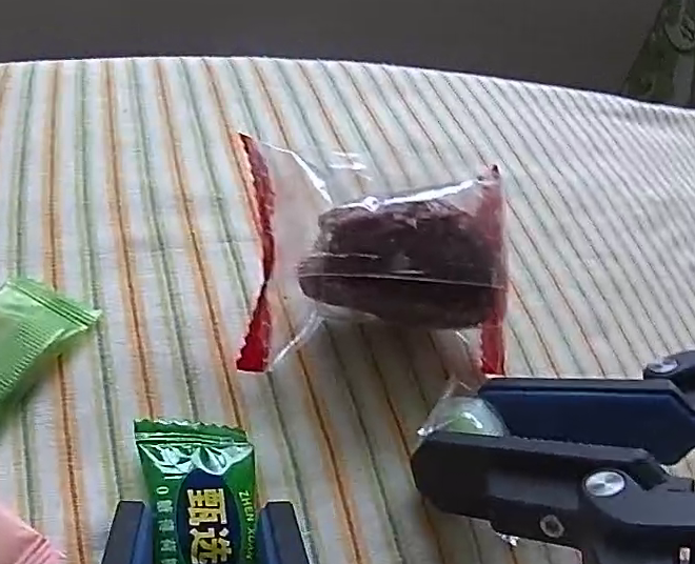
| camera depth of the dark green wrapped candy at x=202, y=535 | 11.0 cm |
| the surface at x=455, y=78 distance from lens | 28.0 cm |
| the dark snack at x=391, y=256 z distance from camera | 14.4 cm |
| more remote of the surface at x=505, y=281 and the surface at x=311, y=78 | The surface at x=311, y=78 |
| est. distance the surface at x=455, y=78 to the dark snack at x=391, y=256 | 16.6 cm |
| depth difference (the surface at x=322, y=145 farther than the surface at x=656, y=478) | 11.6 cm |
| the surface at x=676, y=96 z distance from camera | 78.7 cm |
